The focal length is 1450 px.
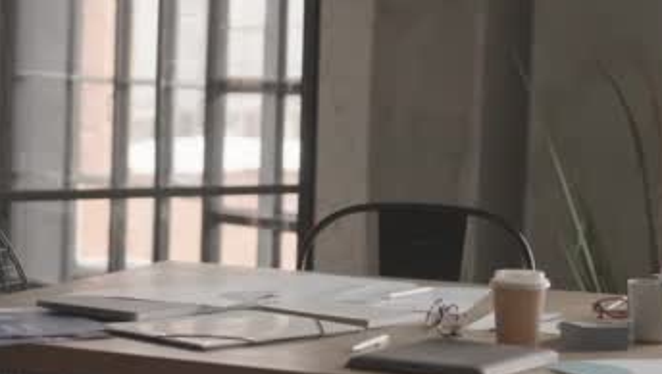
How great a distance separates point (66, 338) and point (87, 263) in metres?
2.15

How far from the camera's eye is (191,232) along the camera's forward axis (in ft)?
14.1

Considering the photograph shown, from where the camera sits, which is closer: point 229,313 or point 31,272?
point 229,313

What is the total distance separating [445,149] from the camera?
4349mm

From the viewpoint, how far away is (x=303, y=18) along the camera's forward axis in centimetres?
441

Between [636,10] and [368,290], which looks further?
[636,10]

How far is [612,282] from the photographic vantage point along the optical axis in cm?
404

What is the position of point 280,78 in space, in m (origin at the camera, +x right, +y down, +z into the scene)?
(-0.15, -0.33, 4.37)

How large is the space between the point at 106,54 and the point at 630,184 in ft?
5.04

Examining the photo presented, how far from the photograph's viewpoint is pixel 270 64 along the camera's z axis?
4346 mm

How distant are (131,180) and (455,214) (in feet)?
4.19

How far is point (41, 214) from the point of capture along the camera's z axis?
394 cm

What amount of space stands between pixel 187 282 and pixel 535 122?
2019 mm

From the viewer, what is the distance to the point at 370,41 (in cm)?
430

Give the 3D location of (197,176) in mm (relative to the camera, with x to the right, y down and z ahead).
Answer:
(-391, -31, 4255)

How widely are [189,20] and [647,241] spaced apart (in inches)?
57.5

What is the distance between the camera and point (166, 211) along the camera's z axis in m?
4.21

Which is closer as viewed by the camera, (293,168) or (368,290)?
(368,290)

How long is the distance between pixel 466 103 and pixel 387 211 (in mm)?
1242

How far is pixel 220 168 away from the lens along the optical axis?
14.1 feet

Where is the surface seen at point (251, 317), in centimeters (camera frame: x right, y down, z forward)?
(-12, 19, 216)
